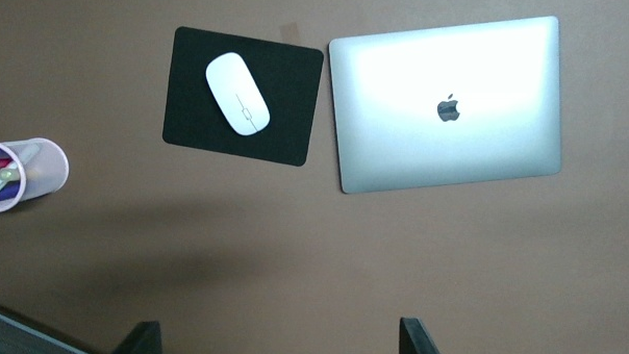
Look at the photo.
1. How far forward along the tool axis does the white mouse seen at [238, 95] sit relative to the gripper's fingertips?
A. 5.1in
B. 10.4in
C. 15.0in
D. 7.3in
C
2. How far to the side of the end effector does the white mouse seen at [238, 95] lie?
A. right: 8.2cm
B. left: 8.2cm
B
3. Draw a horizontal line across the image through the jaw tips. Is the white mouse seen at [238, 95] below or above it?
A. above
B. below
A
